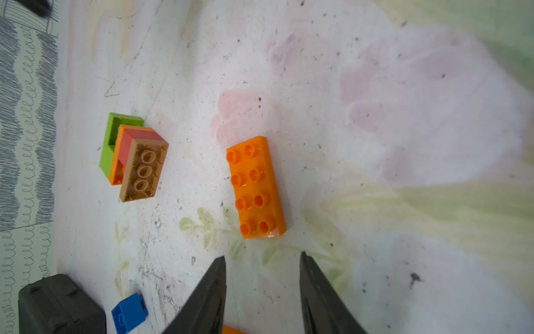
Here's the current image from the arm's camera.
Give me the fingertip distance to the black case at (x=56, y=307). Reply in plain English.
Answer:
About 42.7 centimetres straight-line.
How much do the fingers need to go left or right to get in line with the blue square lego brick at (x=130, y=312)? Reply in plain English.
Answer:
Something like 15.4 centimetres left.
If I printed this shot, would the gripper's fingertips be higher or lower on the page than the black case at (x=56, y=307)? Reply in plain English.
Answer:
The gripper's fingertips are higher in the shot.
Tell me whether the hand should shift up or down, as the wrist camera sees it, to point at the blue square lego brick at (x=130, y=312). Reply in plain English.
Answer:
Should be down.
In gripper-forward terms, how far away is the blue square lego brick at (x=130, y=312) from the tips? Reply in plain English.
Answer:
Around 5.8 centimetres forward.
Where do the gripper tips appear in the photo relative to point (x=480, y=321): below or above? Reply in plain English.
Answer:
The gripper tips appear above point (x=480, y=321) in the photo.
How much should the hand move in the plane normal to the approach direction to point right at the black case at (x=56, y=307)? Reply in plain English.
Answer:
The gripper should go 33.3 centimetres left and 24.4 centimetres down.
